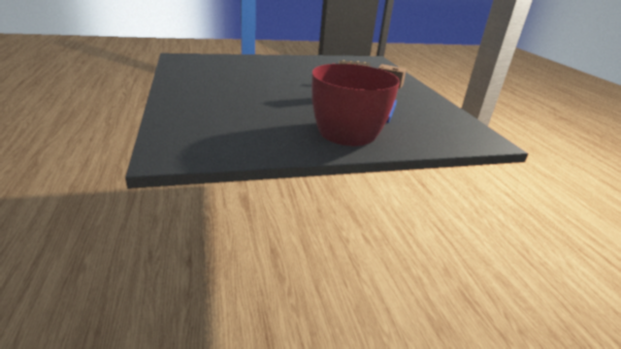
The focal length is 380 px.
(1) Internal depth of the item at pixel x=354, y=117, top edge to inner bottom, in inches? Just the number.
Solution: 6.1
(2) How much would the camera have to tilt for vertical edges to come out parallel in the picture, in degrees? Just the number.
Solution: 31
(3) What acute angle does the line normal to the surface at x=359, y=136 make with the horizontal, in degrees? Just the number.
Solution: 19
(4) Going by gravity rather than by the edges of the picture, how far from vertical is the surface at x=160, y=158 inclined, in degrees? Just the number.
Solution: 90
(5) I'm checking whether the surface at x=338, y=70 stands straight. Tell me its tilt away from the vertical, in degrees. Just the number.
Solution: 2
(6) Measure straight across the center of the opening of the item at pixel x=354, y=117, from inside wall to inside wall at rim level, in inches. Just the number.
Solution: 8.4
